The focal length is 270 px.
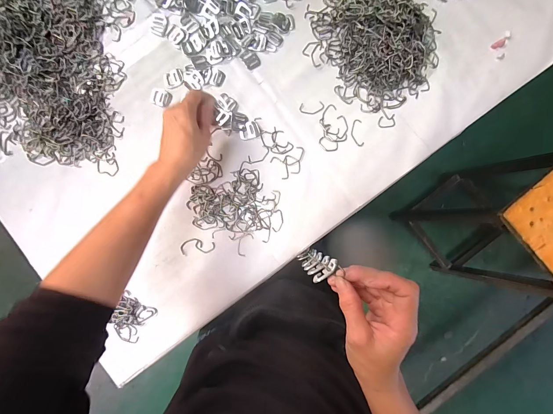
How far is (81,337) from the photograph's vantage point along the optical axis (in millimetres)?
257

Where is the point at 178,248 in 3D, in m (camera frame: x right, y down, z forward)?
(-0.159, 0.068, 0.446)

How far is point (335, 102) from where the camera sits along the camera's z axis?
0.453 m

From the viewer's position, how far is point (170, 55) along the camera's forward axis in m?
0.459

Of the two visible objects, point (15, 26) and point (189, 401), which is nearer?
point (189, 401)

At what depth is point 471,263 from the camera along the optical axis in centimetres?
113.7

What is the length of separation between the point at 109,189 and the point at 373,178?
435 mm

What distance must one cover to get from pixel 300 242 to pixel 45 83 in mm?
494

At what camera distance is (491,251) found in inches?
52.96

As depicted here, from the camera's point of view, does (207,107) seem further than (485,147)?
No

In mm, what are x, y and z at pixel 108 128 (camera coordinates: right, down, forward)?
(-281, -131, 455)

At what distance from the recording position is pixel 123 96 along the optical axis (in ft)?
1.514

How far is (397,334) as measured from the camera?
240 millimetres

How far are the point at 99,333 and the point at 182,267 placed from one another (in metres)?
0.176

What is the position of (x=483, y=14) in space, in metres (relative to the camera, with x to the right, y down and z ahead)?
(0.347, -0.322, 0.456)

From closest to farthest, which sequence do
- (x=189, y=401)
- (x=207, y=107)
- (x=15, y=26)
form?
(x=189, y=401)
(x=207, y=107)
(x=15, y=26)

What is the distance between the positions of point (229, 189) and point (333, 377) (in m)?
0.300

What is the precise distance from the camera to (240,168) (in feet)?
1.482

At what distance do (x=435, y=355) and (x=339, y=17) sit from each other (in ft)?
4.426

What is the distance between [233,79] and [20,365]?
1.432 ft

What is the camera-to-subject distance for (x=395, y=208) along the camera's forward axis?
122.8 centimetres

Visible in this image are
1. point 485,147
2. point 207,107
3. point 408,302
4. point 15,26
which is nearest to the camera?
point 408,302

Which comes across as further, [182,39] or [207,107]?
[182,39]
